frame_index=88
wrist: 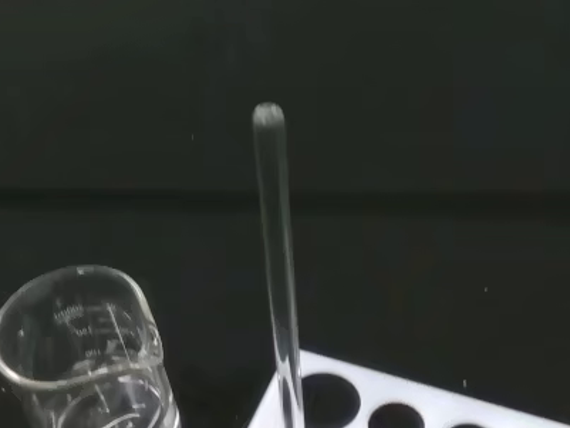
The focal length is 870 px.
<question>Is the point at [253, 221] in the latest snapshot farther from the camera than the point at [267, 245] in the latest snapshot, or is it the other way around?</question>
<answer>The point at [253, 221] in the latest snapshot.</answer>
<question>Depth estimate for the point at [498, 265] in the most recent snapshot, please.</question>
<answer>Approximately 50.3 centimetres.</answer>
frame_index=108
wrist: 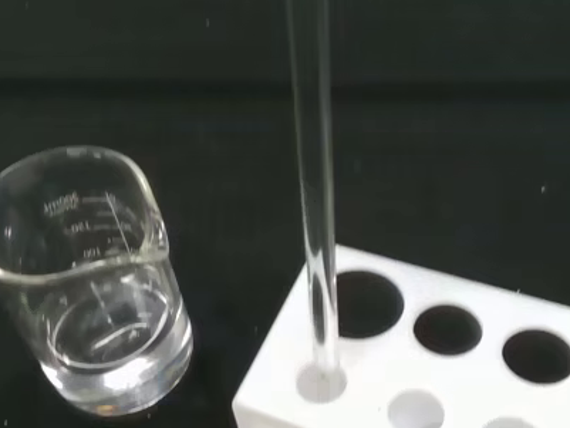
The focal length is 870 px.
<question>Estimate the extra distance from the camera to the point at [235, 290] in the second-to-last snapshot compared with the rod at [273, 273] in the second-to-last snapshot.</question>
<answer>Approximately 25.1 centimetres.</answer>
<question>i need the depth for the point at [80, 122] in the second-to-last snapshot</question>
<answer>Approximately 63.3 centimetres.</answer>
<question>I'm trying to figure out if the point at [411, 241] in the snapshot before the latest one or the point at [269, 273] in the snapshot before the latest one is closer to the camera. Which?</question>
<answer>The point at [269, 273] in the snapshot before the latest one.</answer>
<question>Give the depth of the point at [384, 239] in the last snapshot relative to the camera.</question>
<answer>Approximately 41.8 centimetres.</answer>
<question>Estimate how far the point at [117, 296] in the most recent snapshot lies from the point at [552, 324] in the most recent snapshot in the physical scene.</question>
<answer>Approximately 15.6 centimetres.</answer>
